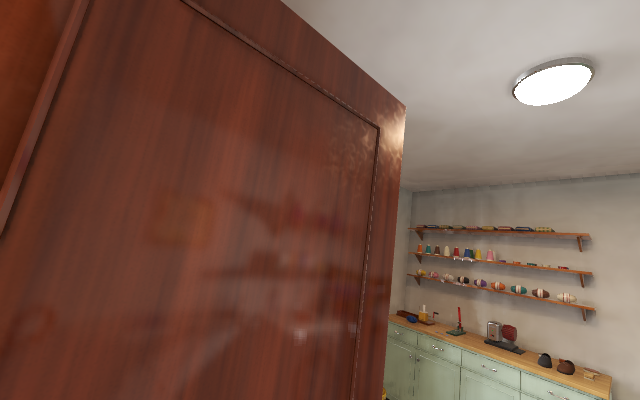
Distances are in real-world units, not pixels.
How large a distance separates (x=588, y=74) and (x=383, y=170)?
3.834 feet

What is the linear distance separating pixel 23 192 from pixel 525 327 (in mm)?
3309

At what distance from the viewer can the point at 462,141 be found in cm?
196.6

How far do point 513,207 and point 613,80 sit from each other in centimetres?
171.9

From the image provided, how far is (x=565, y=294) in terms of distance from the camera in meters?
2.095

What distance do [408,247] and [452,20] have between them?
9.423 feet

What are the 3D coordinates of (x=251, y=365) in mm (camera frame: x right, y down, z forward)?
(-127, 308, 468)

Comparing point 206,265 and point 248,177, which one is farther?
point 248,177

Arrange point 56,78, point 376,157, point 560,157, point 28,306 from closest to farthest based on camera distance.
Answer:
point 28,306 < point 56,78 < point 376,157 < point 560,157

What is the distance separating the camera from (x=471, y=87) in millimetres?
1372

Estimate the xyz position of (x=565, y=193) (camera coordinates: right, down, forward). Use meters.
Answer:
(2.311, -0.061, 2.369)

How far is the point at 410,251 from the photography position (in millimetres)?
3409

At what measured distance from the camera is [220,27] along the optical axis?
46.6cm

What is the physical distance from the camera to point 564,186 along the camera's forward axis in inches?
93.91

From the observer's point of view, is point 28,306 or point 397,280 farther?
point 397,280

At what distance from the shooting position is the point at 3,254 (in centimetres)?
28.8

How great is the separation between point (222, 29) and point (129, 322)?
1.678ft

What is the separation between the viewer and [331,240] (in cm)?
61.5

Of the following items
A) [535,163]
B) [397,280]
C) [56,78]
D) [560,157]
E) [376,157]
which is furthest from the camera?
[397,280]

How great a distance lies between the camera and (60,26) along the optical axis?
1.078 ft

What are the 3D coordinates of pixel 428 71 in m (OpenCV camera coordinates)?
(0.561, -0.665, 1.302)

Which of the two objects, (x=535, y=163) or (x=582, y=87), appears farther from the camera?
(x=535, y=163)

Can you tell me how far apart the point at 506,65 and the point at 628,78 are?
1.819ft
